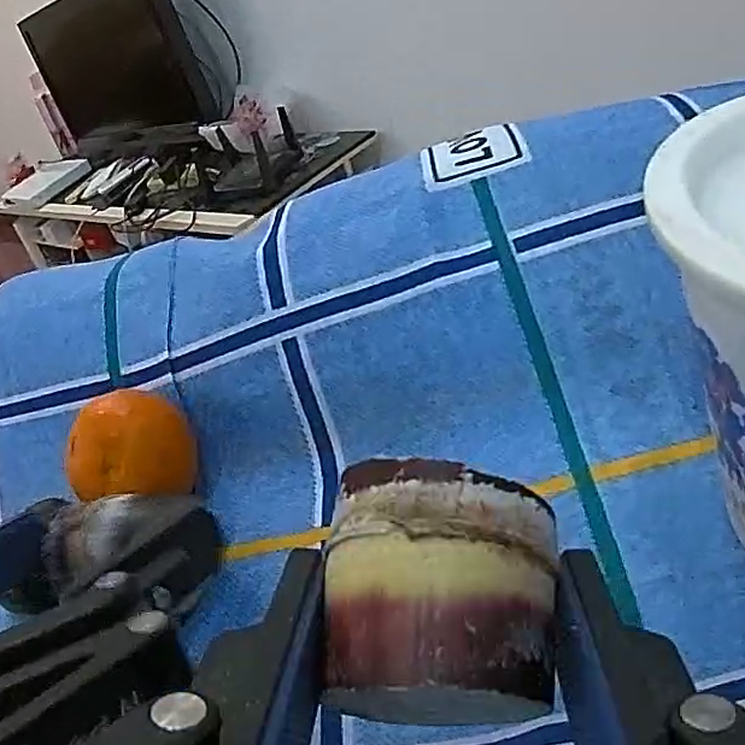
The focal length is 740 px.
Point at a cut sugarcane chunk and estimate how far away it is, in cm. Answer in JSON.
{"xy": [436, 593], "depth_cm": 8.9}
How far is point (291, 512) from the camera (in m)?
0.236
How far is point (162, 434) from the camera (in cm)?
23.4
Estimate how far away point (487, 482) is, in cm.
10.0
